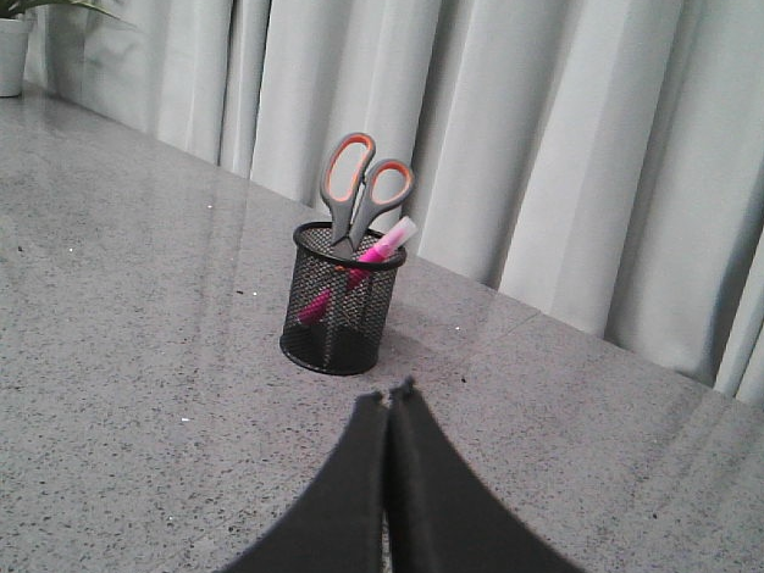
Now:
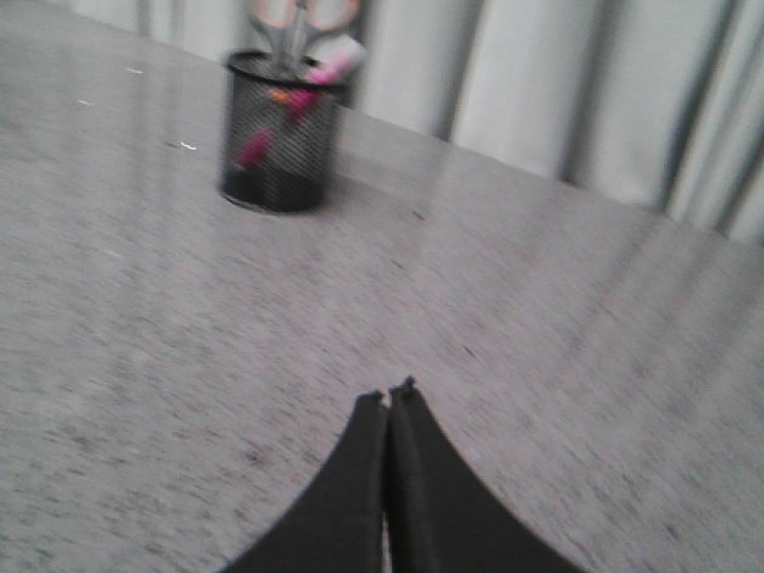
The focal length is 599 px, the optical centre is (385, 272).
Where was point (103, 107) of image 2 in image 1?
[179, 248]
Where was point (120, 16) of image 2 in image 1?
[199, 145]
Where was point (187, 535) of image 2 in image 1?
out of view
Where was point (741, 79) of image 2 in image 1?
out of view
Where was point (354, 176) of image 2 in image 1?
[405, 330]
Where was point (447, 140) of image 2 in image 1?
[493, 288]
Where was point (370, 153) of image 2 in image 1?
[418, 300]
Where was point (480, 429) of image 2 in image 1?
out of view
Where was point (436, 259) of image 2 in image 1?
[477, 430]
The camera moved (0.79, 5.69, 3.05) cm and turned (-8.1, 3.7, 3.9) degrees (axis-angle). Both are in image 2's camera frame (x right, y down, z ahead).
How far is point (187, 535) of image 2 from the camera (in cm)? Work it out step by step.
Same point in image 1: out of view, so can't triangulate
Depth by eye ≈ 20.2 cm
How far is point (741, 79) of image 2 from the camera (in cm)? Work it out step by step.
Same point in image 1: out of view, so can't triangulate
Depth by eye ≈ 51.2 cm
